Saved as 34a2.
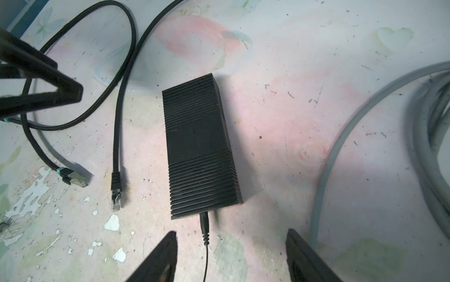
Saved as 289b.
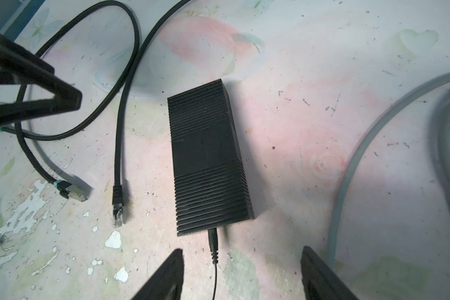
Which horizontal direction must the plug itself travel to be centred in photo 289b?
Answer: right
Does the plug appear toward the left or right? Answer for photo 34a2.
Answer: left
